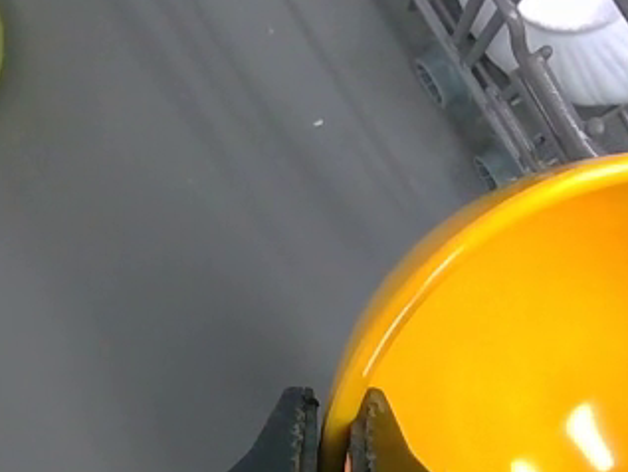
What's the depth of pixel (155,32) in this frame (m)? 0.388 metres.
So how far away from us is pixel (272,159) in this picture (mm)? 382 millimetres.
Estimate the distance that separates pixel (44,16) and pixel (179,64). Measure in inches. 2.8 inches.
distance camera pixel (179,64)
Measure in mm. 387 millimetres.
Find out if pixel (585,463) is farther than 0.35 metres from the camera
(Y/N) N.
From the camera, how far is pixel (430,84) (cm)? 37.4 centimetres.
